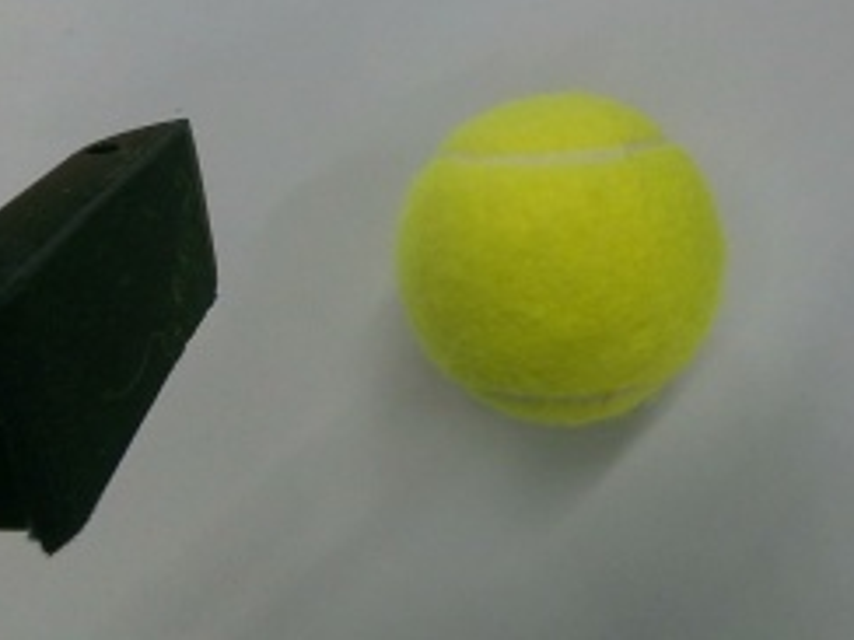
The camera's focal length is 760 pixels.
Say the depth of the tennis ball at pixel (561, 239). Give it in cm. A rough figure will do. 13 centimeters
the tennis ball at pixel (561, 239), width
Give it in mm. 61 millimeters
